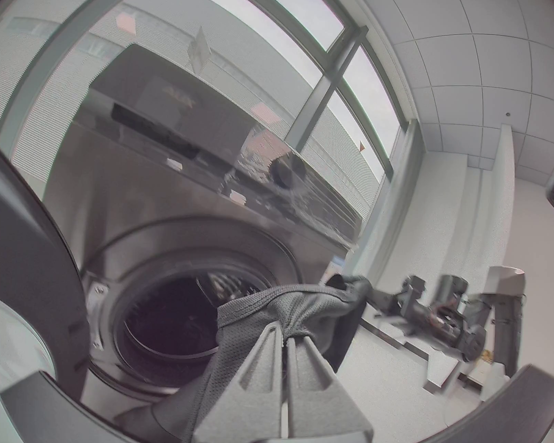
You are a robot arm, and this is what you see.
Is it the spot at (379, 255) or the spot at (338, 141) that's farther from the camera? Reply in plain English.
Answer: Probably the spot at (379, 255).
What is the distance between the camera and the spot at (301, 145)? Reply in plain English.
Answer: 102.5 cm.
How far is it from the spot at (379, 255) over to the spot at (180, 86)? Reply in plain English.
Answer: It's about 214.3 cm.
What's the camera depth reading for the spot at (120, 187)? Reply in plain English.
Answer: Its depth is about 16.0 cm.
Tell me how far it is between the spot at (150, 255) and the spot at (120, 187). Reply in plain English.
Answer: 9.3 cm
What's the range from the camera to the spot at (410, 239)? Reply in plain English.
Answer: Around 196.7 cm.
